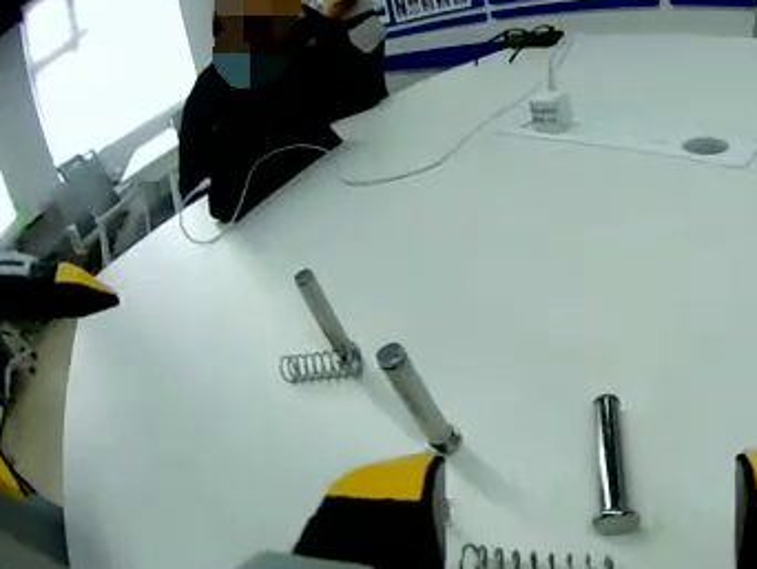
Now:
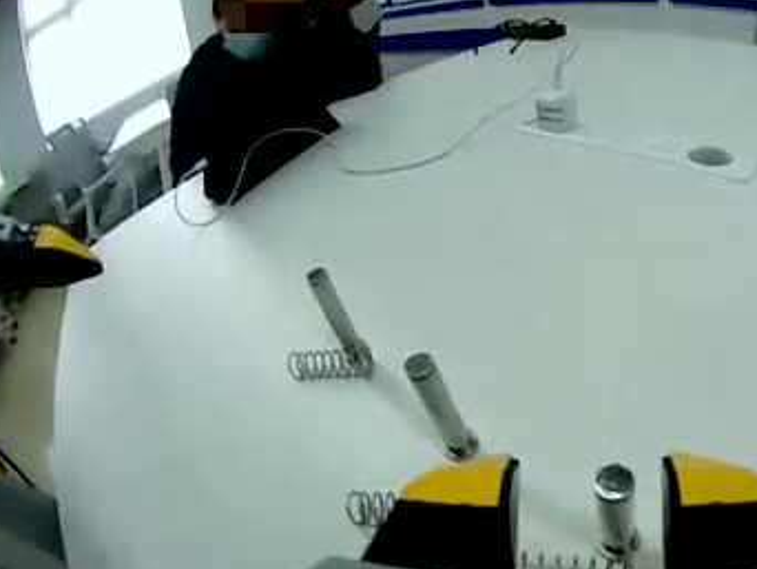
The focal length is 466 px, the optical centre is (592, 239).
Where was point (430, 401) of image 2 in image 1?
[405, 395]
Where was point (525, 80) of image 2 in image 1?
[522, 85]
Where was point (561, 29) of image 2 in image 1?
[559, 35]
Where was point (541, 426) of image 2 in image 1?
[529, 420]
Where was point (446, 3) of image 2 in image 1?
[449, 19]
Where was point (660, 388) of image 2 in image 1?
[653, 378]
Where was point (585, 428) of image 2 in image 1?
[574, 421]
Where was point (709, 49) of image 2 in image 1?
[708, 46]
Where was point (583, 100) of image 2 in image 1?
[577, 100]
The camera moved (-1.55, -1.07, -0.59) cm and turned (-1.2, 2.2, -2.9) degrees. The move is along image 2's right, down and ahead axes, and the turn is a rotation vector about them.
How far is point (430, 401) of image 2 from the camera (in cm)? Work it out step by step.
Match in image 1: (405, 395)
Lens distortion: too large to triangulate
Estimated depth ≈ 16.2 cm
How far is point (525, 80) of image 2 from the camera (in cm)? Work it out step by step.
Match in image 1: (522, 85)
Lens distortion: too large to triangulate
Estimated depth ≈ 69.4 cm
